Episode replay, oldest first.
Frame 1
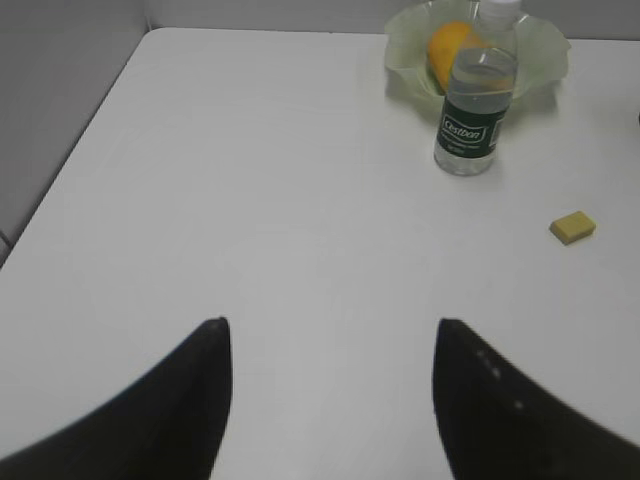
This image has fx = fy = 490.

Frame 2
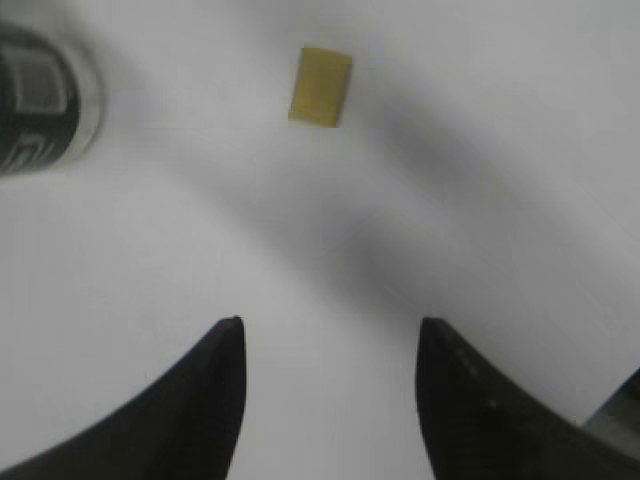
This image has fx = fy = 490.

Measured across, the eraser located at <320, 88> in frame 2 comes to 0.9 in.
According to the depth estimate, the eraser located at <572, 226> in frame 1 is 17.1 in from the camera.
